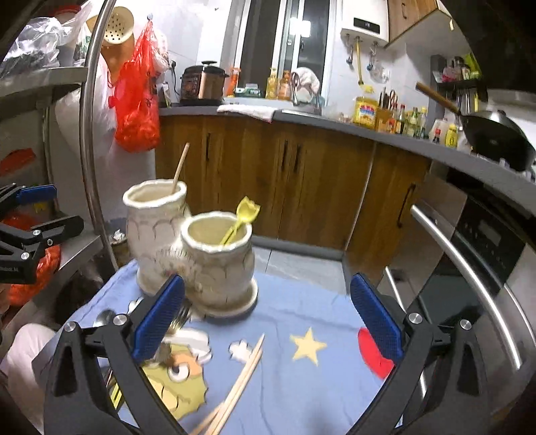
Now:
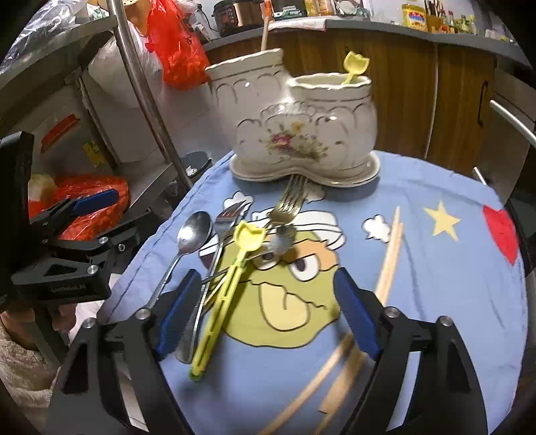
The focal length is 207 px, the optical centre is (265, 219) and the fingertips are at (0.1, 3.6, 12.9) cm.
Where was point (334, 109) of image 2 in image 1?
[208, 263]
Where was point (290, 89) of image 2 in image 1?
[181, 236]
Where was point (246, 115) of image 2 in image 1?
[145, 251]
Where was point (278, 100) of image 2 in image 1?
[171, 243]
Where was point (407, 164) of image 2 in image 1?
[290, 291]
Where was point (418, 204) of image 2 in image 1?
[285, 332]
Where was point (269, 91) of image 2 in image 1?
[164, 235]
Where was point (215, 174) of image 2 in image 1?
[126, 275]
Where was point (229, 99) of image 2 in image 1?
[135, 234]
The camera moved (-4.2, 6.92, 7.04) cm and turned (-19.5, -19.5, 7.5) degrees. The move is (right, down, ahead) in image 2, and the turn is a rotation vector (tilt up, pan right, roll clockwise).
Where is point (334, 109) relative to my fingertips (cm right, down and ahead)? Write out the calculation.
In image 1: (208, 263)
Lens distortion: too large to triangulate
Depth: about 14.9 cm
Right of the camera: about 5.8 cm
Down from the camera: about -9.3 cm
From the fingertips = (right, down, depth) - fingertips = (5.8, -9.3, 14.9) - (0.1, 3.6, 12.9) = (5.7, -12.9, 2.0) cm
Between the fingers? no
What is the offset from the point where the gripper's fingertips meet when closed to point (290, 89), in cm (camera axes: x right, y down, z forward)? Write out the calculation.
In image 1: (181, 236)
Lens distortion: too large to triangulate
Depth: about 16.4 cm
Right of the camera: about 2.3 cm
Down from the camera: about -12.2 cm
From the fingertips = (right, down, depth) - fingertips = (2.3, -12.2, 16.4) - (0.1, 3.6, 12.9) = (2.2, -15.8, 3.5) cm
Between the fingers? no
